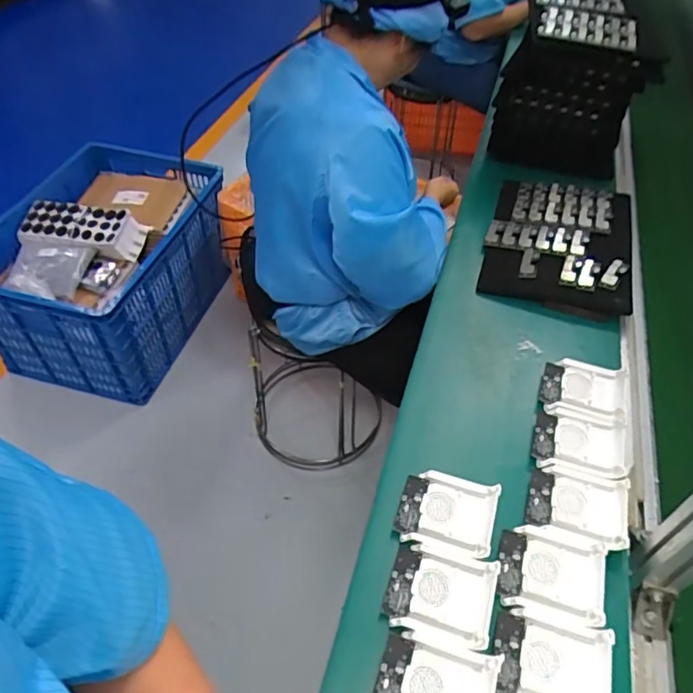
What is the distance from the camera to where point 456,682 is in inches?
22.13

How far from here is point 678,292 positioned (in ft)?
3.239

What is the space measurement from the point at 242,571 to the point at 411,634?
1045mm

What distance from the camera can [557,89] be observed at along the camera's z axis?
1114 mm

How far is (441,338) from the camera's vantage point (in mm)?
888

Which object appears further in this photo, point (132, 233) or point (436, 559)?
point (132, 233)

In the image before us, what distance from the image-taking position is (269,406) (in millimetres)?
1868

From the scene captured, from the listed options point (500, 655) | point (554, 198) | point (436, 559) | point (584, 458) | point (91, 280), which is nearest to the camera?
point (500, 655)

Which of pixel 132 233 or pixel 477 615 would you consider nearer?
pixel 477 615

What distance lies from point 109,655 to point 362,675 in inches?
13.45

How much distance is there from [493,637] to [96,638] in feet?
1.375

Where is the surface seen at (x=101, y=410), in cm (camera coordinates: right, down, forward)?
(-75.2, 19.4, 178.9)

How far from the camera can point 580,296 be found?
3.105ft

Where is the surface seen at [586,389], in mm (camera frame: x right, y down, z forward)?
(344, 61, 796)

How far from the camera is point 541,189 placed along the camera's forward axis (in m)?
1.157

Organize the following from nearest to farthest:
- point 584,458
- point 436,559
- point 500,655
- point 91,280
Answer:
point 500,655, point 436,559, point 584,458, point 91,280

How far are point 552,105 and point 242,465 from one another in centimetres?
122.5

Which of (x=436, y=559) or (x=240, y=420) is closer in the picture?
(x=436, y=559)

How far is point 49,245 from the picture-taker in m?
1.681

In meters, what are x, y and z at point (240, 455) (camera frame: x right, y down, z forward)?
(-0.303, 0.313, 1.663)

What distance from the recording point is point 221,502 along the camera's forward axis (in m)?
1.627

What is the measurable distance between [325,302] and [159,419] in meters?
0.918

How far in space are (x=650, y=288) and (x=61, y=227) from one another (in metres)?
1.609
